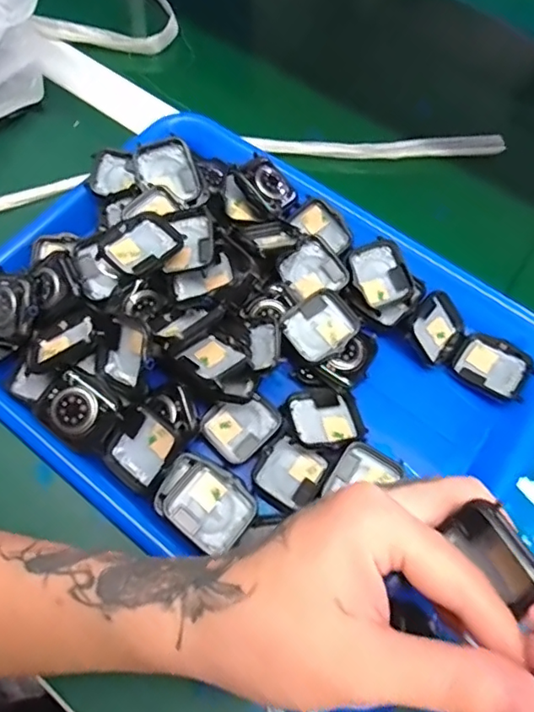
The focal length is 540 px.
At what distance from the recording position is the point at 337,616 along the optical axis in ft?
0.623

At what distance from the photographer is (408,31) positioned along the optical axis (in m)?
1.410

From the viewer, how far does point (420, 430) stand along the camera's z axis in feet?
1.122

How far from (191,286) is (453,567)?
0.691 feet

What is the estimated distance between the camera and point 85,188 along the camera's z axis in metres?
0.362

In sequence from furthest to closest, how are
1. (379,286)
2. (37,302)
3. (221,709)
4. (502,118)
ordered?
(502,118) → (379,286) → (37,302) → (221,709)

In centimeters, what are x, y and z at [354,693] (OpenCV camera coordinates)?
(2.8, 10.9, 18.6)

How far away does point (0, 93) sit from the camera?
15.31 inches

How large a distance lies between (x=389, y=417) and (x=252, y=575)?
0.558 feet

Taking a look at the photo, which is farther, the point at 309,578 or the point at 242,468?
the point at 242,468

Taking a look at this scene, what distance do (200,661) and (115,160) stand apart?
1.020ft

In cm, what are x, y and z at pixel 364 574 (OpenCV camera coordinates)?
(3.3, 7.4, 19.1)

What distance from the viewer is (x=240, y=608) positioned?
19.6cm

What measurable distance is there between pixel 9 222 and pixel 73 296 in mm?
121

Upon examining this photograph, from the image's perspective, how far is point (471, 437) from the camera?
1.106 ft

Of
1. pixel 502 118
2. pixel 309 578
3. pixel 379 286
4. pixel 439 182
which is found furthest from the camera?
pixel 502 118

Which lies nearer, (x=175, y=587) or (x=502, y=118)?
(x=175, y=587)

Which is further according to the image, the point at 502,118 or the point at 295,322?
the point at 502,118

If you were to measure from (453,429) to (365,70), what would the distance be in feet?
5.005

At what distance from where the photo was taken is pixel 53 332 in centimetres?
31.8

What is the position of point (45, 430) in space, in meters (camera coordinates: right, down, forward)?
(-0.123, 0.041, 0.301)

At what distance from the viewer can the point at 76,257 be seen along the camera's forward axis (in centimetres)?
32.8

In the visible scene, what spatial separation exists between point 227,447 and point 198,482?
0.108 ft
